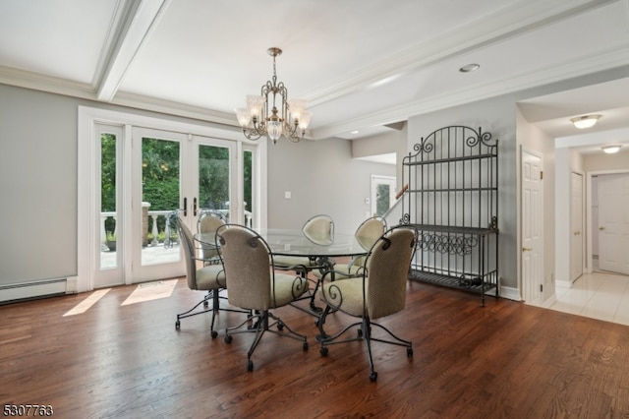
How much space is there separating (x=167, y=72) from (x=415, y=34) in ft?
7.98

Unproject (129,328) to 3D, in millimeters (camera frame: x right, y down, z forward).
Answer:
(-1553, 993, 2607)

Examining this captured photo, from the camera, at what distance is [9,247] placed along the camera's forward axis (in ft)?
10.7

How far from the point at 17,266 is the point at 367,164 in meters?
5.95

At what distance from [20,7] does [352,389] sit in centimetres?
332

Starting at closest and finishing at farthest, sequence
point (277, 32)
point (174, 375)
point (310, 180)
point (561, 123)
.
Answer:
1. point (174, 375)
2. point (277, 32)
3. point (561, 123)
4. point (310, 180)

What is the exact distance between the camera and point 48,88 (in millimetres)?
3355

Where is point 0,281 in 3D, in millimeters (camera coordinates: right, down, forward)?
(-3256, 749, 3225)

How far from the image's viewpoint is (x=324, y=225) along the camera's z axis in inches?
154

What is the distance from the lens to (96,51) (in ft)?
9.13

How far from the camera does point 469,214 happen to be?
12.1 feet

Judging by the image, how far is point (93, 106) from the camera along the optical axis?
3.70 m

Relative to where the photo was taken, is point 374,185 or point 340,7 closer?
point 340,7

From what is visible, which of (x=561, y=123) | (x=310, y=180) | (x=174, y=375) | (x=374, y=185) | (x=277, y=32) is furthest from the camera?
(x=374, y=185)

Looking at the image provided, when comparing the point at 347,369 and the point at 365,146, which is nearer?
the point at 347,369

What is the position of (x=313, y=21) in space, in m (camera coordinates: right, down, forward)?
(-0.01, -1.39, 2.30)

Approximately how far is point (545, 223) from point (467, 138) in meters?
1.71

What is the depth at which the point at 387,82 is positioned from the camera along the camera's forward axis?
3150 mm

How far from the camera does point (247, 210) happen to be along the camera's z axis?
511 cm

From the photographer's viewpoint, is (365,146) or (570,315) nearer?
(570,315)

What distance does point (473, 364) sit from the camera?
2021 mm

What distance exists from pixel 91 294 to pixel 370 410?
3.47m

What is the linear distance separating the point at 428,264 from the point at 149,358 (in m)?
3.31
